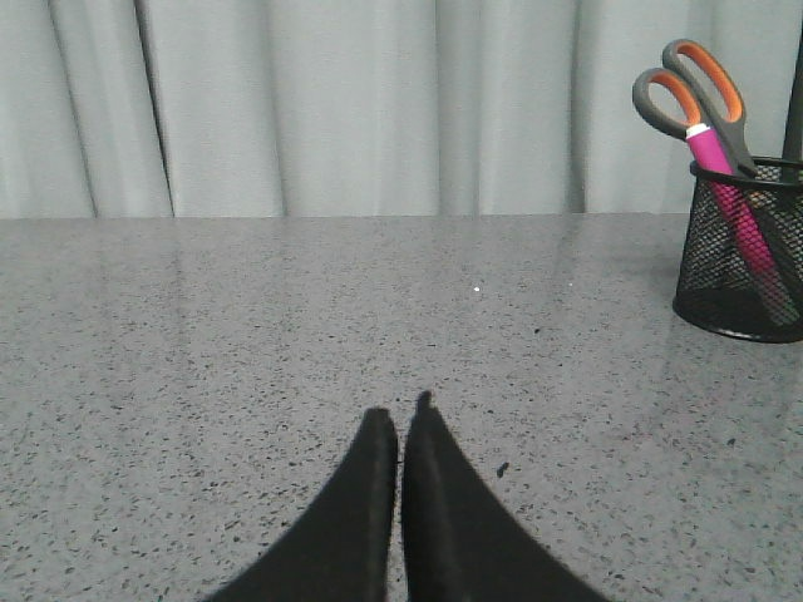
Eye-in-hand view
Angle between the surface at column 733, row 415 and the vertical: 90°
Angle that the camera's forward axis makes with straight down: 67°
